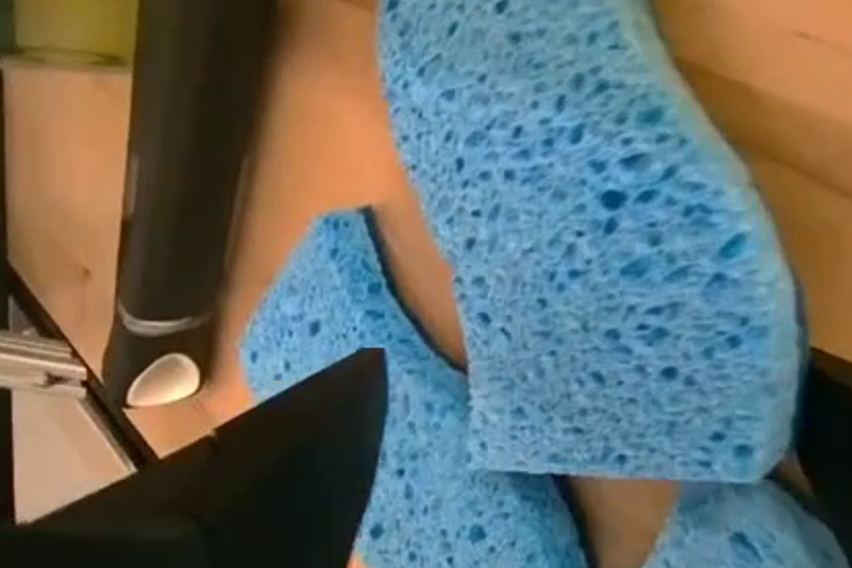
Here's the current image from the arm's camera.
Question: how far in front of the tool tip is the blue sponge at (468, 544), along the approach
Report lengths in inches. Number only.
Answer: 0.8

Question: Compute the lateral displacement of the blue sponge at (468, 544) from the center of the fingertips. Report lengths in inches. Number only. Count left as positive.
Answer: 0.9

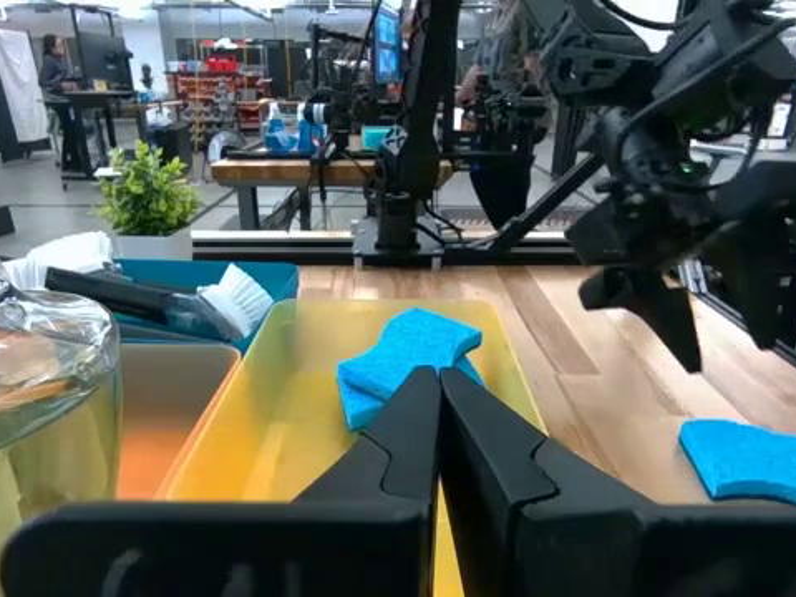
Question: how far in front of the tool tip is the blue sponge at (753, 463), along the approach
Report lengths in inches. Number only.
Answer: 7.9

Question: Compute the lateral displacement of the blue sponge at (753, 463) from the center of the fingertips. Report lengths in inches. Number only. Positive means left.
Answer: -9.0

